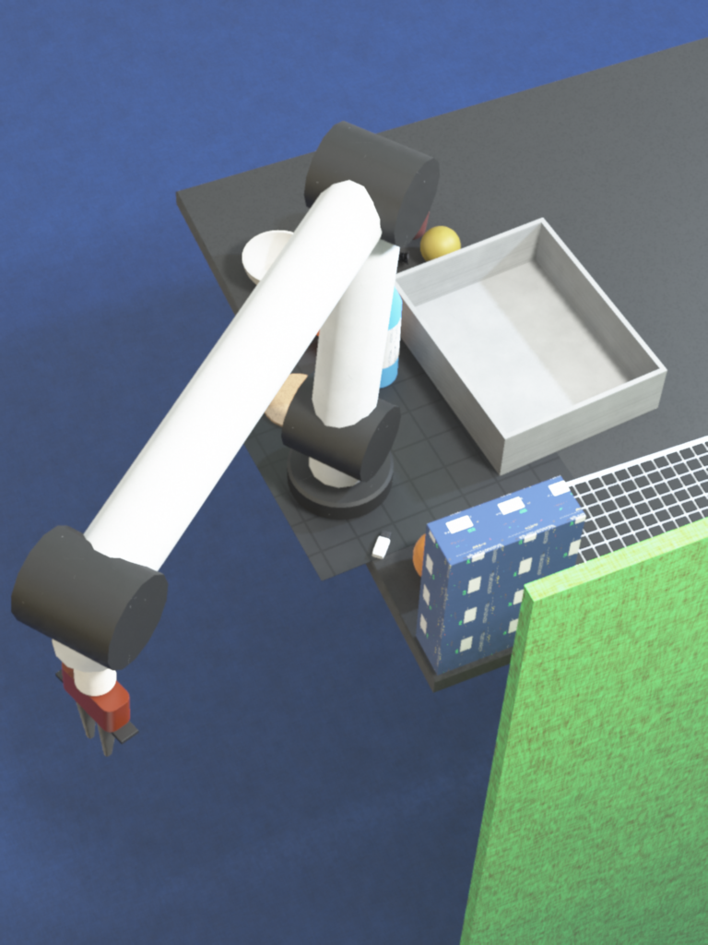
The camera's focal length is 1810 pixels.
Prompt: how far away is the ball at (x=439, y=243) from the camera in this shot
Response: 2.53 metres

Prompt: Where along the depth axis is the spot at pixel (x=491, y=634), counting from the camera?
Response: 2.15 metres

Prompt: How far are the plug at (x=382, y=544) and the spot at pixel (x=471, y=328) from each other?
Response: 0.39 metres

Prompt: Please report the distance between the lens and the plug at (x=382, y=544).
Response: 2.28 metres

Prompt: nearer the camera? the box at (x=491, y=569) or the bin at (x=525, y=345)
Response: the box

